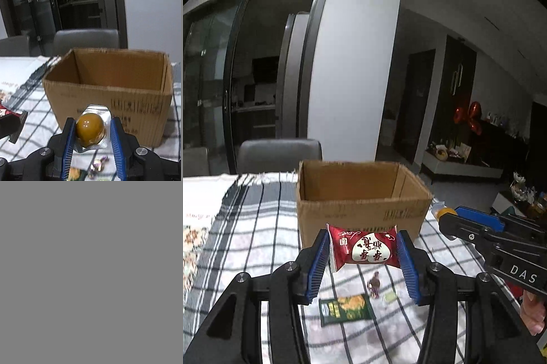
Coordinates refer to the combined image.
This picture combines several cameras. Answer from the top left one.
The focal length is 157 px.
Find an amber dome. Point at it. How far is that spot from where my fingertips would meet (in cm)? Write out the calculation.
Where the fingertips would meet: pixel (94, 122), depth ≈ 12.9 cm
Amber dome: pixel (90, 129), depth ≈ 11.5 cm
Ahead = object depth − fingertip depth = 11.5 − 12.9 = -1.4 cm
Right of the fingertips ≈ -0.3 cm
Down from the fingertips ≈ 0.1 cm
Straight-line distance = √(ahead² + right² + down²) = √((-1.4)² + (-0.3)² + 0.1²) = 1.4 cm
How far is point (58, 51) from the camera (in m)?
0.789
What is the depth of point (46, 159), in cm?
7.2
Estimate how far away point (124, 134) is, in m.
0.097
